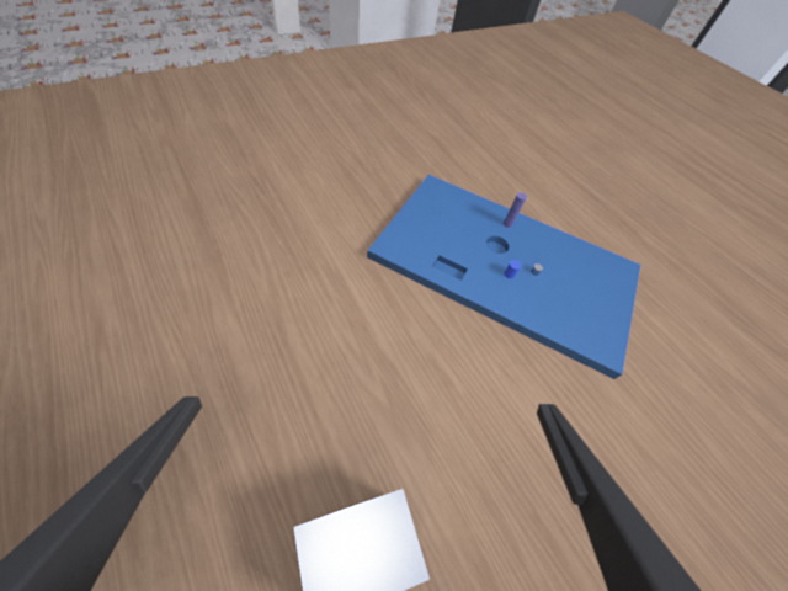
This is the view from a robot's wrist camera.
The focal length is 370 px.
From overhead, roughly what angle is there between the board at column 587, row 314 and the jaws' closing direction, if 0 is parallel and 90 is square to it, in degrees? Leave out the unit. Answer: 27
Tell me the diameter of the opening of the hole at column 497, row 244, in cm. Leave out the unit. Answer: 1.9
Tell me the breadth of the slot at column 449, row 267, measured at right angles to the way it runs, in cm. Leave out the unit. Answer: 1.4
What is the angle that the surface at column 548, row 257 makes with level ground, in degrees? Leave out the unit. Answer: 0
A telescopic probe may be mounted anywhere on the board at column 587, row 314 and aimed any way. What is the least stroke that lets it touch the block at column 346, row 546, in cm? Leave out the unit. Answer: 13.6
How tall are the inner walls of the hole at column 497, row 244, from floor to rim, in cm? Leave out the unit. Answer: 0.7
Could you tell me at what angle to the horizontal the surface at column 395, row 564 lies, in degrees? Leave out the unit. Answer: 0
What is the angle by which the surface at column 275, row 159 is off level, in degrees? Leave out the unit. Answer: 0
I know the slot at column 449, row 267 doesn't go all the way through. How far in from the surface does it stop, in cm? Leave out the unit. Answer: 0.6
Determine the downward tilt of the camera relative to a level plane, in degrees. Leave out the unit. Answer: 55
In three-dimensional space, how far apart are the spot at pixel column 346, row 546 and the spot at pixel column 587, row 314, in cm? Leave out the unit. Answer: 21.9
